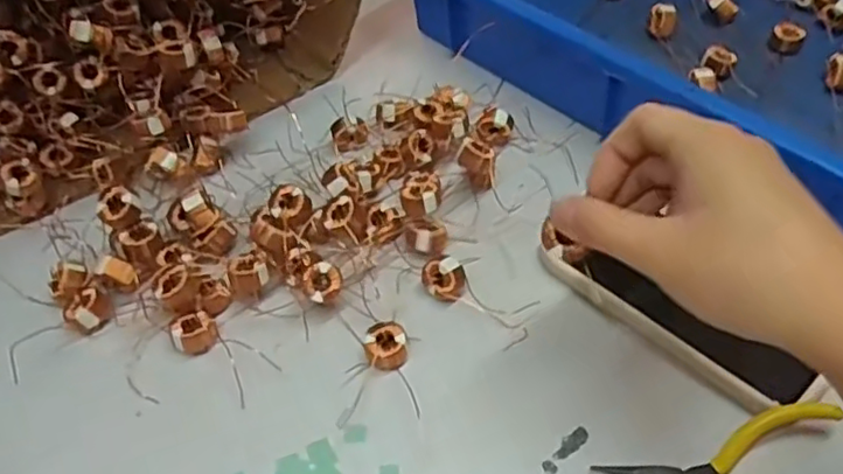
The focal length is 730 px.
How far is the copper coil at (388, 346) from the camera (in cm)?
40.6
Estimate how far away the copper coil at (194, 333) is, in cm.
41.7
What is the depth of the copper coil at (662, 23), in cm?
58.0
